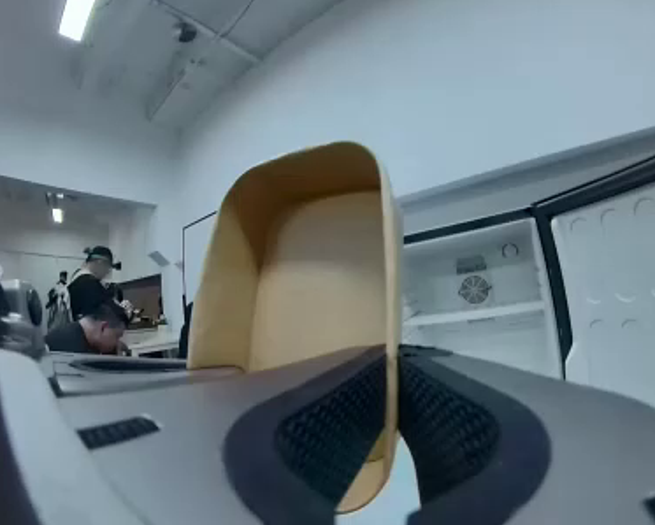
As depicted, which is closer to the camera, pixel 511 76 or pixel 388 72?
pixel 511 76

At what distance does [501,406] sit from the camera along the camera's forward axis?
0.181ft

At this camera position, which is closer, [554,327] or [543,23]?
[554,327]

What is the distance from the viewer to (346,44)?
1.306 meters

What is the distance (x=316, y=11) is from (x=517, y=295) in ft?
7.259

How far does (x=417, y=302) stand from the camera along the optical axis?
78.6 centimetres

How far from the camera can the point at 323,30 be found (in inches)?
56.77

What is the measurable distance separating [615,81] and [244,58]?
2597 mm

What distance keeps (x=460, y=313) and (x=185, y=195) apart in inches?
110.03

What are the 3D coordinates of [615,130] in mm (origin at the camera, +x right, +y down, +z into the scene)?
(1014, -437, 515)

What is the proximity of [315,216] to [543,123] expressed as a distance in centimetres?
107.6

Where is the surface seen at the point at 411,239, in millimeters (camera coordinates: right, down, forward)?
(199, -51, 607)

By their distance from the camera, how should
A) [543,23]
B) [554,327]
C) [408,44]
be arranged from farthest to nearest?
[408,44] → [543,23] → [554,327]

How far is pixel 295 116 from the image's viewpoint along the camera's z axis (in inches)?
62.20

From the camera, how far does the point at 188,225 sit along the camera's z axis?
2307mm

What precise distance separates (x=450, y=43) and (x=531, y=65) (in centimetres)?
41.7

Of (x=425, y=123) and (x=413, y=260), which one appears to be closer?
(x=413, y=260)

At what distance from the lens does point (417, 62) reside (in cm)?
101.5

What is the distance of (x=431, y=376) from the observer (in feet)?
0.266

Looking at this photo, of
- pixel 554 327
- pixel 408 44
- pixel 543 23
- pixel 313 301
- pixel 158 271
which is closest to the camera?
pixel 313 301

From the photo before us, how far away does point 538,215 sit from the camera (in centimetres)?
39.3

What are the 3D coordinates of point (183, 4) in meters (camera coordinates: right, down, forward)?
(-1.171, -1.740, 1.321)

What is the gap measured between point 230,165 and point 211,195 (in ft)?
1.167
